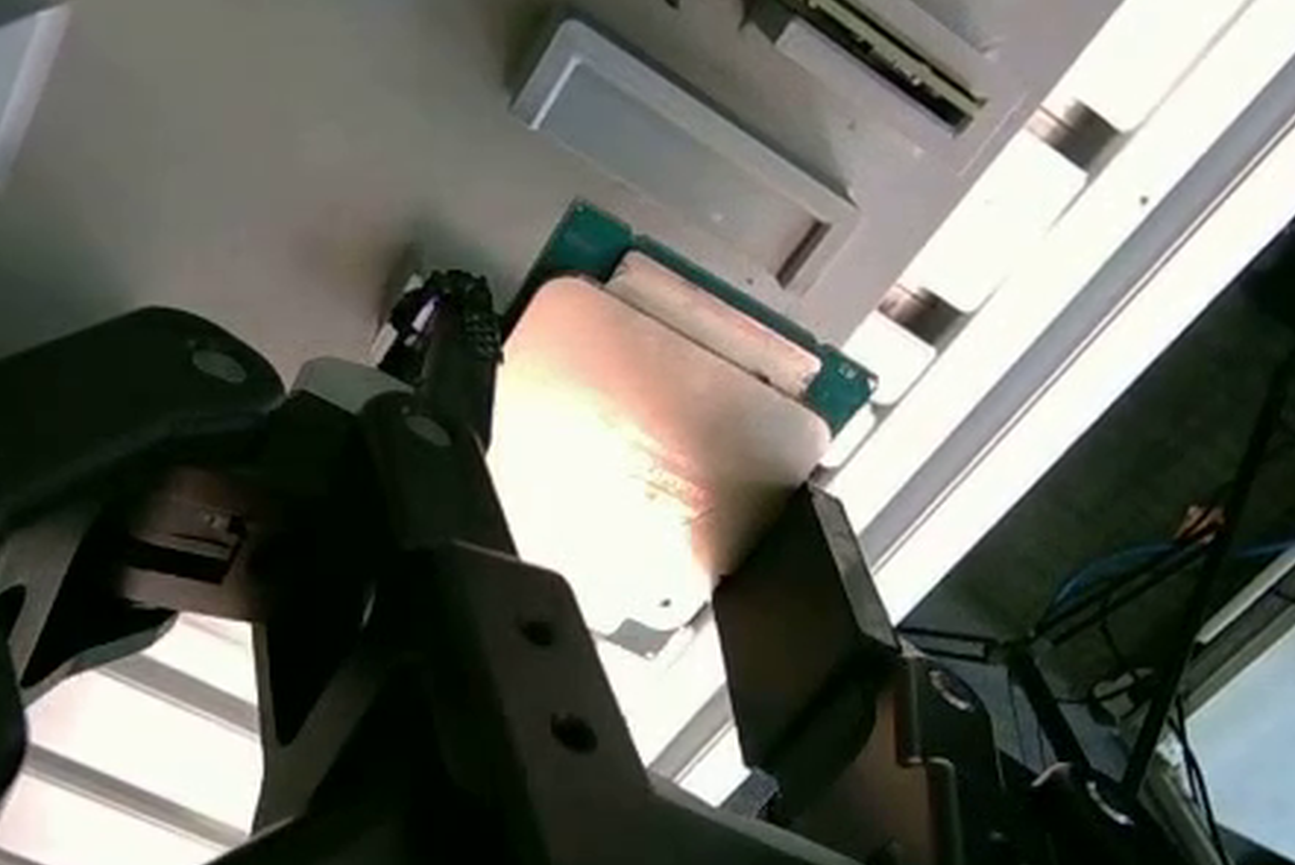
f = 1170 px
Question: How wide must the gripper open to fit around the grey moulded fixture at [593, 95]? Measure in centimeters.
Answer: 1.7 centimetres

Question: Please tell me the depth of the grey moulded fixture at [593, 95] as seen from the camera.
(1) 31.3 centimetres (2) 17.9 centimetres
Answer: (2) 17.9 centimetres

Question: How long is the grey moulded fixture at [593, 95] in actual size?
(1) 5.7 centimetres (2) 1.6 centimetres (3) 10.8 centimetres (4) 3.0 centimetres
Answer: (1) 5.7 centimetres

